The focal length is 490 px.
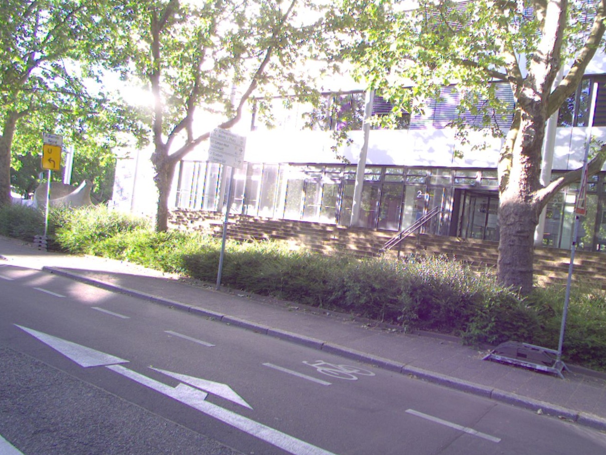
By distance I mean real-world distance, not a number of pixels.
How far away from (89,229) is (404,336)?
11.1 m

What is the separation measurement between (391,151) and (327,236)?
6.75m

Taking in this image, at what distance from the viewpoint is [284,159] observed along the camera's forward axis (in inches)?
1114

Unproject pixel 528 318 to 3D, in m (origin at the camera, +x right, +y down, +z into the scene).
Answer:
(3.60, 1.40, 7.41)

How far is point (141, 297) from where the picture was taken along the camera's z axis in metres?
10.3

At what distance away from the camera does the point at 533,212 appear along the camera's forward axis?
8.12 meters

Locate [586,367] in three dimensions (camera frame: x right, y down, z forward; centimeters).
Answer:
(432, 205, 693)

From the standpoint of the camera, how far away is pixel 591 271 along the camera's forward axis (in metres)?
13.2

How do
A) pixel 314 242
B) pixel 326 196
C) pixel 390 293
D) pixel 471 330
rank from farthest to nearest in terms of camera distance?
pixel 326 196, pixel 314 242, pixel 390 293, pixel 471 330

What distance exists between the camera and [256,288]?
11.2 m

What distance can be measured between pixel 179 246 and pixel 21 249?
6.22 meters

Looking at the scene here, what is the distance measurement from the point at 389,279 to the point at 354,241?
30.4 feet

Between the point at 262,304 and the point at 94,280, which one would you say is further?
the point at 94,280

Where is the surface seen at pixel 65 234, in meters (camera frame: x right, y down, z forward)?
(-7.24, 0.22, 16.14)

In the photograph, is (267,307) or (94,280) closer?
(267,307)

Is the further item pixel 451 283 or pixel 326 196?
pixel 326 196

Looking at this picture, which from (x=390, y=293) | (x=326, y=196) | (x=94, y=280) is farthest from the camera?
(x=326, y=196)

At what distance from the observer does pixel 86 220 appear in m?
16.4

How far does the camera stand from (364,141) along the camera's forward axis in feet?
66.9

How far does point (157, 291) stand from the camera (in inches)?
427

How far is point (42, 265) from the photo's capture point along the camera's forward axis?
43.4 ft

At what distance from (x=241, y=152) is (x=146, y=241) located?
4.23 m

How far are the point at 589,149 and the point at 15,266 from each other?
12.9 metres
